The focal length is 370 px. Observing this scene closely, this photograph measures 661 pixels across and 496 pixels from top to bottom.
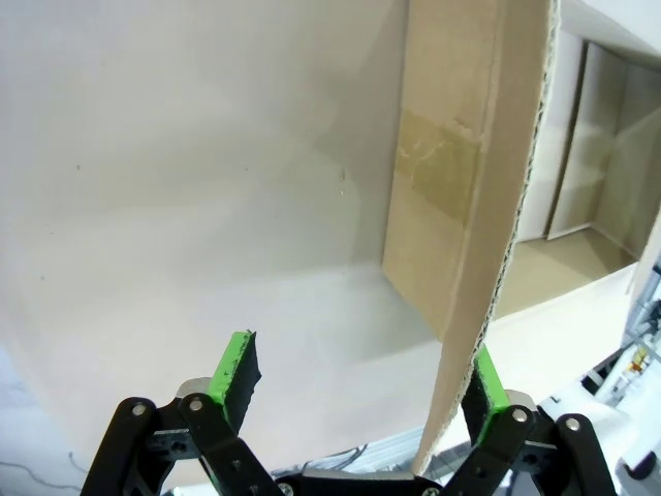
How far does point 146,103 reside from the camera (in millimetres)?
205

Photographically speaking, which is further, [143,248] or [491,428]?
[143,248]

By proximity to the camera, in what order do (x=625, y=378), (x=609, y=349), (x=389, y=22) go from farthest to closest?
(x=625, y=378)
(x=609, y=349)
(x=389, y=22)

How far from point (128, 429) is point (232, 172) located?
0.648 feet

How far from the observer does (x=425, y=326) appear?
41.4 centimetres

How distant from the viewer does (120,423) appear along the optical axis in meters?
0.084

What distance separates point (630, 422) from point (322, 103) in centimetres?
94.4

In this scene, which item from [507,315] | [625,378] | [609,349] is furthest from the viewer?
[625,378]

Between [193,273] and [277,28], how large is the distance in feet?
0.617

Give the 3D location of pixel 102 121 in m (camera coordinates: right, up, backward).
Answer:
(-0.146, 0.084, -0.199)

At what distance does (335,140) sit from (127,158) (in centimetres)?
14.6

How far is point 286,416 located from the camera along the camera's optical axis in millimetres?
415

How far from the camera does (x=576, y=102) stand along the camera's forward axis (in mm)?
323

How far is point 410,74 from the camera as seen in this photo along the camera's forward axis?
23.8 cm

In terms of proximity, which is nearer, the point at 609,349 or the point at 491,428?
the point at 491,428

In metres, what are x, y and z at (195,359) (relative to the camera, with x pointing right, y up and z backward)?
(-0.125, -0.097, -0.322)

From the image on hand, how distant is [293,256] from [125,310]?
0.147 m

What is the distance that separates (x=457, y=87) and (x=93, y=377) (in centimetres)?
37.4

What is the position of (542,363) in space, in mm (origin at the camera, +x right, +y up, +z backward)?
(221, -115, -339)

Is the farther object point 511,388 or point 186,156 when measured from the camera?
point 511,388

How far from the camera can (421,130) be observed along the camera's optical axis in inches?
8.94

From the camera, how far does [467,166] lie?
0.180 m

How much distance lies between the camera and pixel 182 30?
0.621ft
